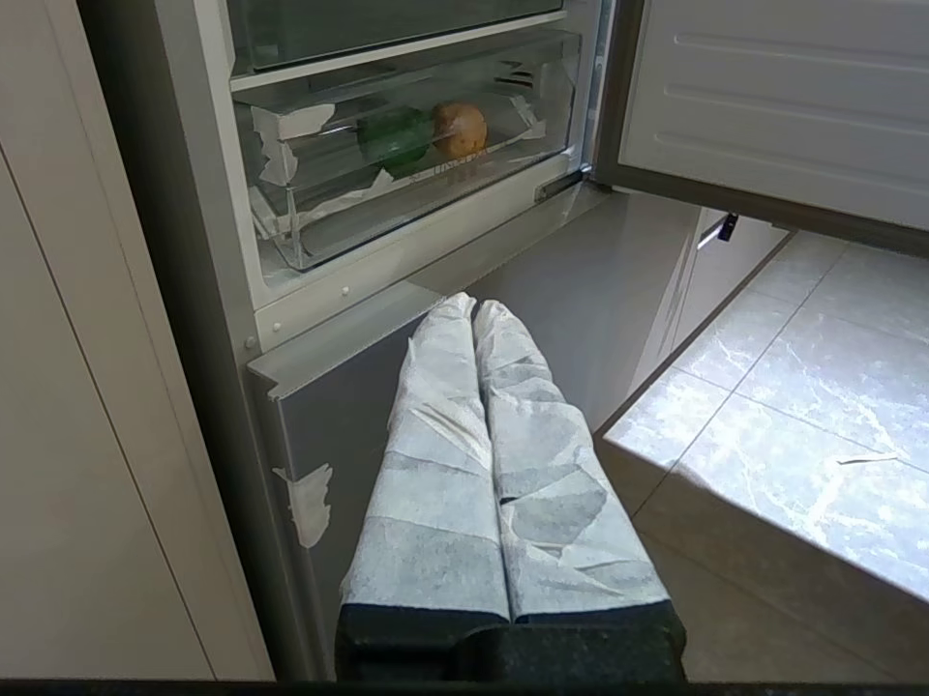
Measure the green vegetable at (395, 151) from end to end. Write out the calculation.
True size ~ 7.0 cm
Edge pixels: (395, 108), (395, 176)
Apparent size = 176 - 108 = 68 px
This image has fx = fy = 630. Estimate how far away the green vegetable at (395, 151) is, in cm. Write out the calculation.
Distance = focal length * true size / apparent size = 630 * 7.0 / 68 = 64.9 cm
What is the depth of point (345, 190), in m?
0.59
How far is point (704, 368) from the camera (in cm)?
175.3
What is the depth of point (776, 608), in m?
1.22
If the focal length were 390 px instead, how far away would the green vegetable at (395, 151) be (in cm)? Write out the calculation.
Distance = focal length * true size / apparent size = 390 * 7.0 / 68 = 40.1 cm
